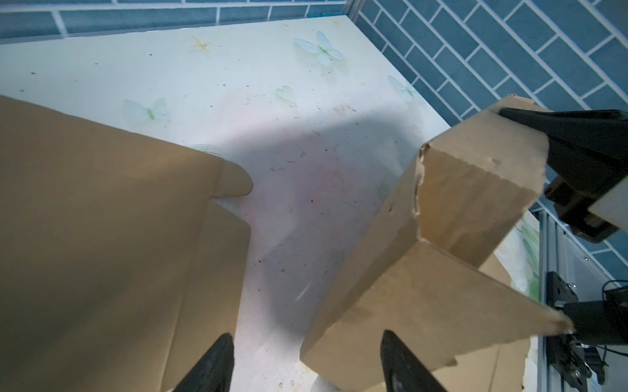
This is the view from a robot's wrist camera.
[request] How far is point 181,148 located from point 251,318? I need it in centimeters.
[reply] They're about 18.7 centimeters apart.
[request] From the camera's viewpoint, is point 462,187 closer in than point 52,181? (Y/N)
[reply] Y
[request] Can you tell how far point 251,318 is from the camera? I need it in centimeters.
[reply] Maybe 20.5 centimeters.
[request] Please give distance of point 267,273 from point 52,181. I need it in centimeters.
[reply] That's roughly 19.9 centimeters.
